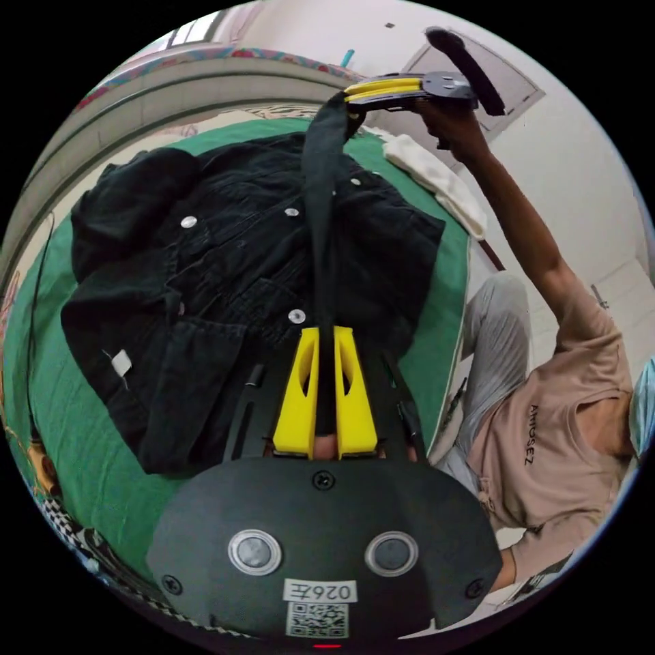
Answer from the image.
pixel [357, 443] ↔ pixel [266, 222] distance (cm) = 27.6
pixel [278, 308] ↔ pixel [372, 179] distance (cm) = 42.3
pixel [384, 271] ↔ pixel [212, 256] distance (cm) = 24.2
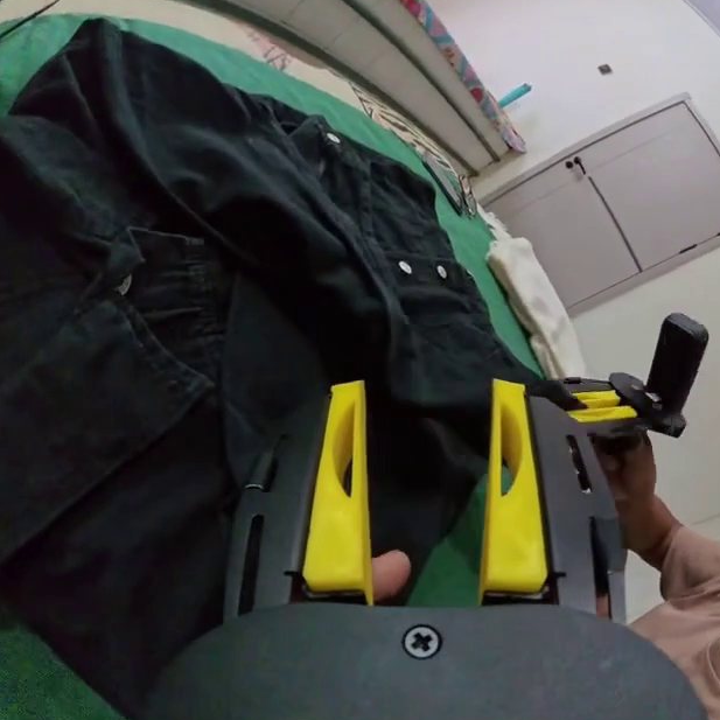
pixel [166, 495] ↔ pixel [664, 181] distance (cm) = 297.2
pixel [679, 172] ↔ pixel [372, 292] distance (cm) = 288.2
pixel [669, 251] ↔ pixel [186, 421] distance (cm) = 281.9
